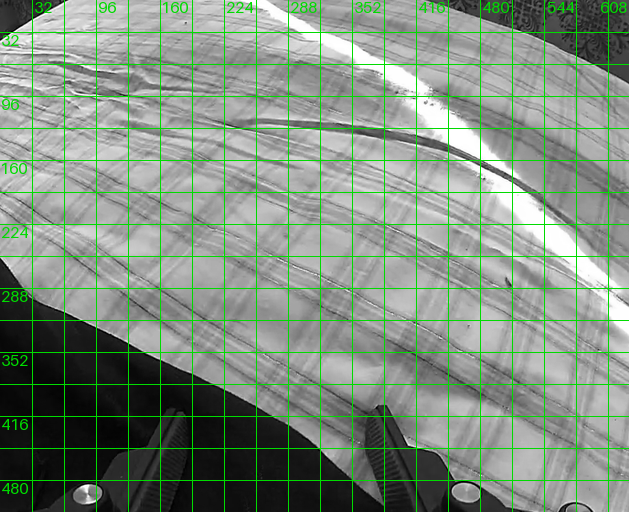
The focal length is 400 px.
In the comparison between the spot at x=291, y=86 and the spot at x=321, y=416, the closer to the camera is the spot at x=321, y=416.
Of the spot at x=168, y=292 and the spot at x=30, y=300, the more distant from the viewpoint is the spot at x=168, y=292.
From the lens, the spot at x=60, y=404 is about 0.101 meters away.
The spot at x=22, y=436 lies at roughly 0.095 meters from the camera.
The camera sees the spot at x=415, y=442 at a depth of 0.111 meters.
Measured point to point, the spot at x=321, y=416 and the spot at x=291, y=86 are 0.183 meters apart.
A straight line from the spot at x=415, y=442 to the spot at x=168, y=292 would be 0.103 meters long.
